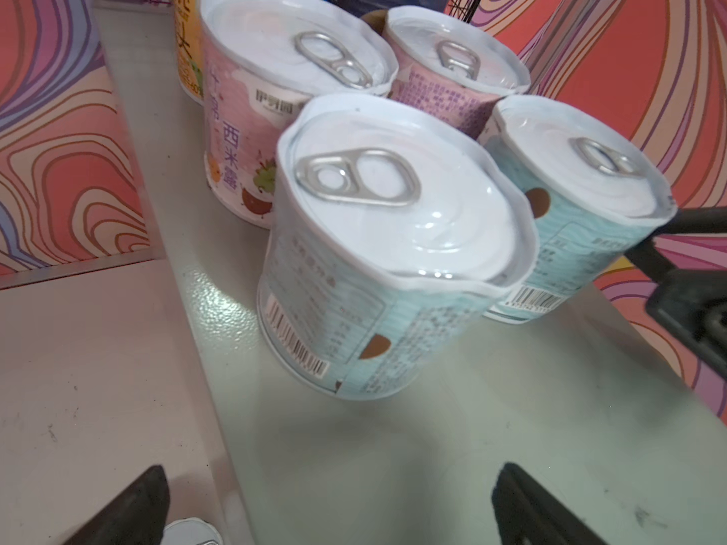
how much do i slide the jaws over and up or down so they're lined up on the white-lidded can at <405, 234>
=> right by 0.019 metres / up by 0.063 metres
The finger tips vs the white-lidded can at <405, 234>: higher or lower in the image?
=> lower
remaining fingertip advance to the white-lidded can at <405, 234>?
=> 0.018 metres
